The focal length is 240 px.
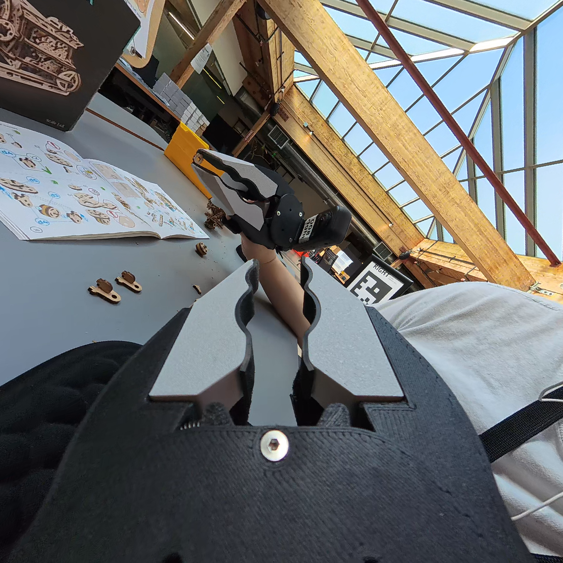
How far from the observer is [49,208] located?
193 mm

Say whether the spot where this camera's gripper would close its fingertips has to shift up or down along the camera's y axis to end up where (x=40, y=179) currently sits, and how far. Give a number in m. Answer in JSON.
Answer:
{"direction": "up", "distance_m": 0.075}

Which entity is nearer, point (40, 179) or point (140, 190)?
point (40, 179)

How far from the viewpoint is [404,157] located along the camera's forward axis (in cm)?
409.9

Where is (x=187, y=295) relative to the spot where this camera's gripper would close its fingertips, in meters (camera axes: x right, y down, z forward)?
(-0.104, 0.030, 0.110)

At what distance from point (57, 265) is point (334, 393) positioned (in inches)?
8.03

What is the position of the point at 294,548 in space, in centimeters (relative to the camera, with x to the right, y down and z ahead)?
(0.2, 4.3, 3.8)

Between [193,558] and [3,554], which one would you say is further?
[3,554]

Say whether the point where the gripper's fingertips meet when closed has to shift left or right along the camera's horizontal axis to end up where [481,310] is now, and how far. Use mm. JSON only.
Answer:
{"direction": "right", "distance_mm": 256}

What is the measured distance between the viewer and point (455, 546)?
0.125 feet

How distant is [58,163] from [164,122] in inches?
128.86

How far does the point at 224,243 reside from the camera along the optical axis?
20.12 inches

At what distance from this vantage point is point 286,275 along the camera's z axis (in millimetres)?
423

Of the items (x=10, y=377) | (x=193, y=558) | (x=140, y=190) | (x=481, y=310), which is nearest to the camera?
(x=193, y=558)

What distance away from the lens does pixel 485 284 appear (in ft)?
1.10

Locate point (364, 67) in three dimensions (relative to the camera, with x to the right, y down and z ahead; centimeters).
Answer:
(133.0, -345.2, 380.7)

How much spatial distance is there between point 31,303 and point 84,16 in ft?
1.01

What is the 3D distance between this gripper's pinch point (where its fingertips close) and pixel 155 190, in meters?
0.38

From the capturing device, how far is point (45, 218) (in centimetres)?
18.4

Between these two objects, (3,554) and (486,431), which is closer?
(3,554)

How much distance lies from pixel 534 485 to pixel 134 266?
0.38 metres

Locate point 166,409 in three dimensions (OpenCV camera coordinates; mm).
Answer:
(-30, 33, 61)

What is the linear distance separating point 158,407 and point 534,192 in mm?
7119

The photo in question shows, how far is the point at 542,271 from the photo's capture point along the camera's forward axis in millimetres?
4489

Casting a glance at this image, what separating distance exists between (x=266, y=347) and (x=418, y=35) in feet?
22.68

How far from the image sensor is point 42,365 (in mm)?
109

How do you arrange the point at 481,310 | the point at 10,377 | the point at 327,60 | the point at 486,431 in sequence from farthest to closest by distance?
the point at 327,60 → the point at 481,310 → the point at 486,431 → the point at 10,377
